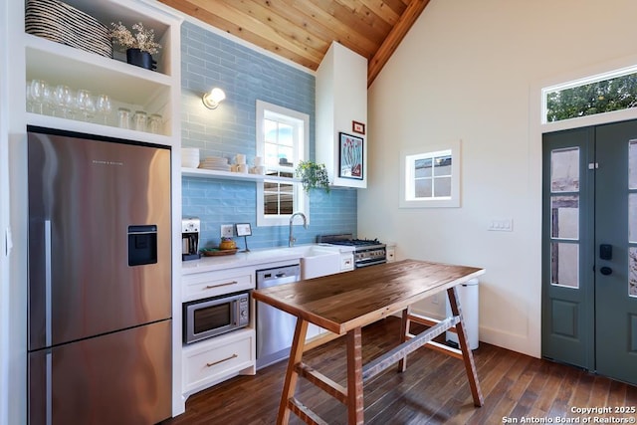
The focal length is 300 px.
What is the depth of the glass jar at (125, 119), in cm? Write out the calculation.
Edge pixels: (124, 107), (124, 128)
Physical span ≈ 13.8 cm
Span in pixels = 128 - 107 = 21 px
Depth = focal length · physical span / span in pixels = 300 · 13.8 / 21 = 197.1 cm
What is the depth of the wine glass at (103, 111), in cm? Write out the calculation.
Edge pixels: (103, 94), (103, 124)
Physical span ≈ 19.3 cm
Span in pixels = 124 - 94 = 30 px
Depth = focal length · physical span / span in pixels = 300 · 19.3 / 30 = 193.0 cm
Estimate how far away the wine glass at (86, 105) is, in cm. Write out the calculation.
Edge pixels: (83, 89), (87, 121)
Physical span ≈ 19.6 cm
Span in pixels = √((87 - 83)² + (121 - 89)²) = 32 px
Depth = focal length · physical span / span in pixels = 300 · 19.6 / 32 = 183.8 cm
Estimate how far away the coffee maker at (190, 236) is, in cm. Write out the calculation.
Edge pixels: (191, 217), (191, 259)
Physical span ≈ 36.8 cm
Span in pixels = 259 - 217 = 42 px
Depth = focal length · physical span / span in pixels = 300 · 36.8 / 42 = 262.9 cm
